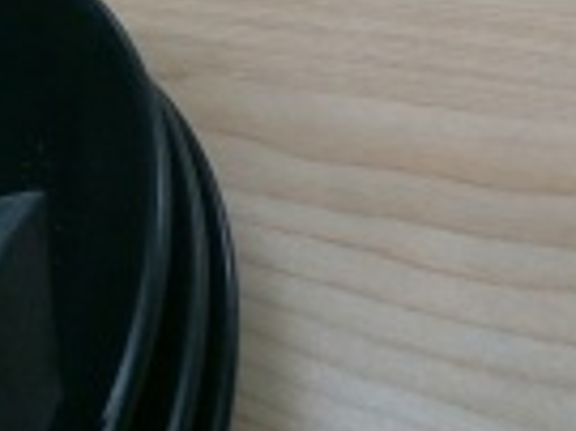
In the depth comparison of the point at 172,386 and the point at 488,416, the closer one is the point at 172,386.
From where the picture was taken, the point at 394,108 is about 7.8 inches away.
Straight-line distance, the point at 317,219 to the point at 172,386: 3.3 inches.
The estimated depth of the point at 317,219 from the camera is 7.2 inches.
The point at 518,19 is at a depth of 8.2 inches.
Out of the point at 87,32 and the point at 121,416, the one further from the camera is the point at 87,32.
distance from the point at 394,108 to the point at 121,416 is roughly 4.7 inches
